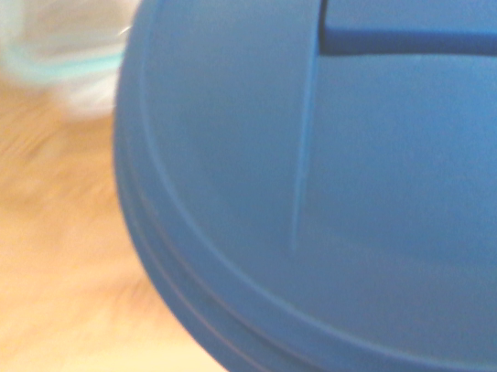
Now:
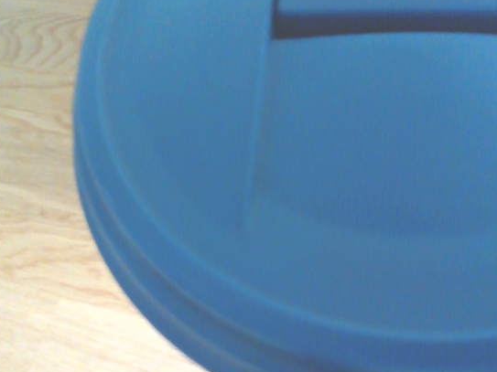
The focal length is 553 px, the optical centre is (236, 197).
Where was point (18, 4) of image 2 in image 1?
out of view
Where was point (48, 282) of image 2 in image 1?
[52, 345]
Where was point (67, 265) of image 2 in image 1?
[62, 325]
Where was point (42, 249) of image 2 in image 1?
[35, 320]
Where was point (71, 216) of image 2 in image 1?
[49, 283]
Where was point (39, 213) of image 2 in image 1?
[19, 290]
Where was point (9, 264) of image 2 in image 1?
[11, 342]
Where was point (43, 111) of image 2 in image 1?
out of view
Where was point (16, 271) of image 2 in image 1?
[19, 346]
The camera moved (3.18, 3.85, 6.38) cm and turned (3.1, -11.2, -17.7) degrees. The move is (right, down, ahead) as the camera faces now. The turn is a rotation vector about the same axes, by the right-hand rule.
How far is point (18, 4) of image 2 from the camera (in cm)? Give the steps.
Same point in image 1: out of view, so can't triangulate
Depth ~ 41.7 cm
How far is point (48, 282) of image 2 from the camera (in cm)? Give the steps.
Same point in image 1: (52, 345)
Lens distortion: small
Corrected for the turn = (52, 345) rotated by (-3.1, 11.2, 17.7) degrees = (124, 324)
Parallax in x = 124 - 48 = 76 px
Pixels from centre = 124 - 236 = -112 px
Depth = (focal length * move right - pixels from centre * move ahead) / parallax = (553 * 3.18 - (-112) * 6.38) / 76 = (1758.54 - (-714.56)) / 76 = 2473.1 / 76 = 32.5 cm
